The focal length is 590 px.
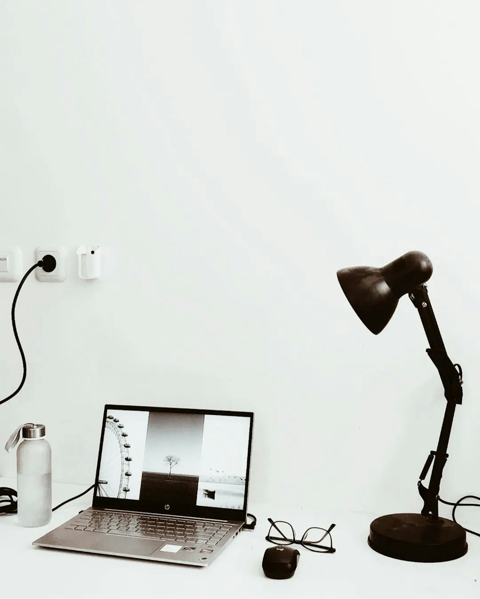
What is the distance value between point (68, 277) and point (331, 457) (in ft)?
2.32

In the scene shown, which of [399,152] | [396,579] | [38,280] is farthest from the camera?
[38,280]

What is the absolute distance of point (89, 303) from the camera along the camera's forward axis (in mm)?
1354

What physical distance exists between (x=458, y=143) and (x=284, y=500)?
80cm

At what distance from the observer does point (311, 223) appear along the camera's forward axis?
1.22 meters

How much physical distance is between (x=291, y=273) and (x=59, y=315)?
0.55m

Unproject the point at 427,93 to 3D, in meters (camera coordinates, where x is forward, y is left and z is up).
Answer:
(1.15, -0.36, 0.40)

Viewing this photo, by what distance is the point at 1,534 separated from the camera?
1.07 meters

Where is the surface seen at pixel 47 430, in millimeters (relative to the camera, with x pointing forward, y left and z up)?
(1380, 448, -305)

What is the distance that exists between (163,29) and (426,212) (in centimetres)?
68

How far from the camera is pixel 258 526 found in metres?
1.12

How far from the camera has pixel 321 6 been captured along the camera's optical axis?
47.1 inches

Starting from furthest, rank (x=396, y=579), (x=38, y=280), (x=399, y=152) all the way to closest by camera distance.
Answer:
1. (x=38, y=280)
2. (x=399, y=152)
3. (x=396, y=579)

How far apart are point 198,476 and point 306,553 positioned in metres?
0.27

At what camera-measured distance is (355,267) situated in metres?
0.96

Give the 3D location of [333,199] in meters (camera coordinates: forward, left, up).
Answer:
(1.20, -0.19, 0.20)

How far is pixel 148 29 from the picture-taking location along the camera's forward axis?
1288 millimetres

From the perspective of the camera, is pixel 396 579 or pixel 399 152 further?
pixel 399 152

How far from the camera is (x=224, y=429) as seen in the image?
3.88ft

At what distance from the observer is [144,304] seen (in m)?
1.32

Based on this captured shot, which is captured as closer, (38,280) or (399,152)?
(399,152)

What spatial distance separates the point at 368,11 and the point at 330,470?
92cm
